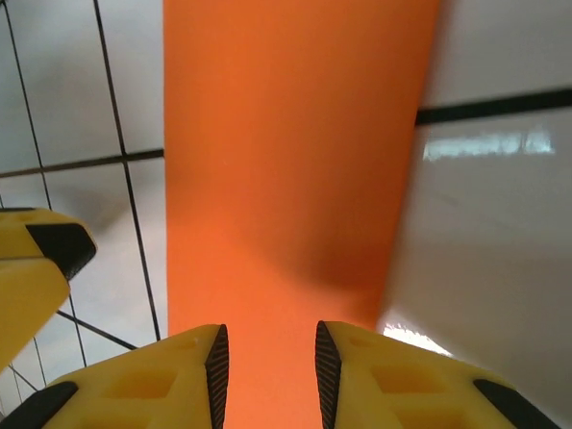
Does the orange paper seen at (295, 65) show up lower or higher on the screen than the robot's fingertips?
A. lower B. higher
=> B
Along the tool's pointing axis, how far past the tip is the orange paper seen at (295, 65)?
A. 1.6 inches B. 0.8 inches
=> A
